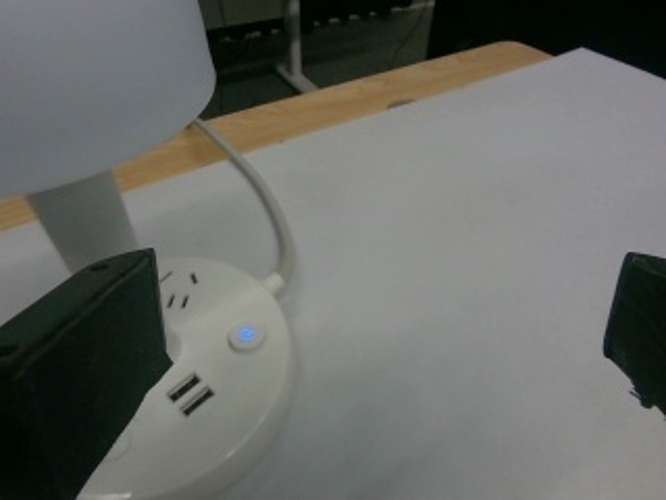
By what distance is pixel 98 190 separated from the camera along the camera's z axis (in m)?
0.128

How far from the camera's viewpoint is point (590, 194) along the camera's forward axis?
0.323 metres

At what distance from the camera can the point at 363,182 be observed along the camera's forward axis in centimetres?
32.5

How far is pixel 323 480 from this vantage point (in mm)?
184

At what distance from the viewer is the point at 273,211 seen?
29.7 cm

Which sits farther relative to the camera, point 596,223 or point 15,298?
point 596,223

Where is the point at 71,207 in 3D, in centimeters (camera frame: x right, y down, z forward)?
(-7.1, -1.2, 12.4)

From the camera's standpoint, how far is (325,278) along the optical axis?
0.855 ft

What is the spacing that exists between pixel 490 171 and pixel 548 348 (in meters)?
0.154

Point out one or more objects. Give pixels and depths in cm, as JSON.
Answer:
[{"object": "thin upright stem", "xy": [88, 213], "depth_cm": 12.9}, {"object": "lit blue button", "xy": [246, 336], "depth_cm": 19.5}]

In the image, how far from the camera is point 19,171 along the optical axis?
85mm

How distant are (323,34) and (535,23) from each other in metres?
1.274

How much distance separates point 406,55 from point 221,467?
6.622 ft

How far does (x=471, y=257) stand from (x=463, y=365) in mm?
77

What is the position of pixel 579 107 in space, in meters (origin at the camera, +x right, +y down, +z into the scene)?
(0.229, -0.133, 0.414)

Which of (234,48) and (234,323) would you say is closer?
(234,323)

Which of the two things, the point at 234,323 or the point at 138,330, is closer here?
the point at 138,330

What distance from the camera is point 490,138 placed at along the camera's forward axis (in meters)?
0.371
